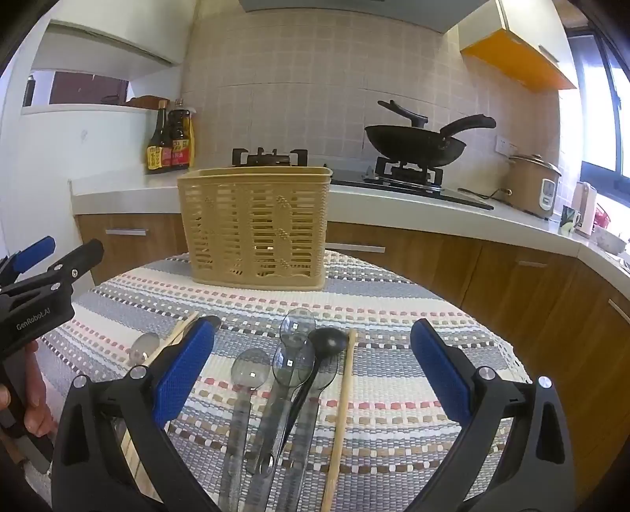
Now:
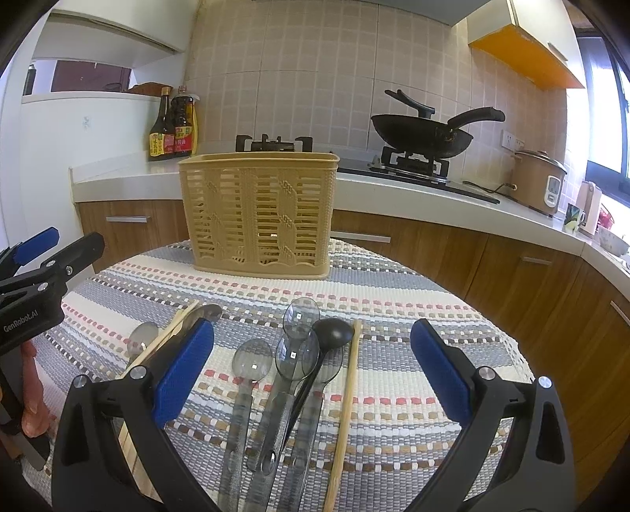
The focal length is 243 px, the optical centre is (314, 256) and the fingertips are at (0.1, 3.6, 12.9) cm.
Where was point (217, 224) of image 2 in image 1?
[214, 238]
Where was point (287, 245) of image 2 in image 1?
[283, 257]
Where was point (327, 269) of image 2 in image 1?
[323, 280]
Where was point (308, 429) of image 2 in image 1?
[305, 434]
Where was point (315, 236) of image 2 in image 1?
[310, 249]
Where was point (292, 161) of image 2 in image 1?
[287, 175]
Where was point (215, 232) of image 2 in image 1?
[213, 245]
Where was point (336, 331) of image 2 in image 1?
[331, 339]
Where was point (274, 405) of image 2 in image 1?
[272, 411]
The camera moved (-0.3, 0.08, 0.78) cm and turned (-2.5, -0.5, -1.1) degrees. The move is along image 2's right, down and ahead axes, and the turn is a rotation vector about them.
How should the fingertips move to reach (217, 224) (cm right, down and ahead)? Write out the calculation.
In image 1: (214, 238)
Lens distortion: small
With the camera's turn undone = (214, 238) rotated by (2.5, 0.5, 1.1) degrees = (217, 225)
Shift in y = 225 - 224 = 1 px, too small to triangulate
Depth by eye ≈ 24.4 cm
Right of the camera ≈ -10.4 cm
Down from the camera ≈ -3.4 cm
Offset = (right, down, depth) - fingertips = (-10.4, -3.4, 24.4) - (0.1, 3.6, 12.9) = (-10.5, -7.0, 11.5) cm
Between the fingers? no
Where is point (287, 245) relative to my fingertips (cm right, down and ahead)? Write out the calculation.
In image 1: (283, 257)
Lens distortion: small
With the camera's turn undone = (283, 257) rotated by (2.5, 0.5, 1.1) degrees = (285, 246)
Shift in x = 285 - 287 = -2 px, too small to triangulate
Depth by eye ≈ 25.1 cm
Right of the camera = (x - centre x) * depth / focal length = (287 - 314) * 25.1 / 243 = -2.8 cm
Down from the camera = (y - centre y) * depth / focal length = (245 - 256) * 25.1 / 243 = -1.1 cm
Offset = (right, down, depth) - fingertips = (-2.8, -1.1, 25.1) - (0.1, 3.6, 12.9) = (-2.9, -4.7, 12.2) cm
Between the fingers? no
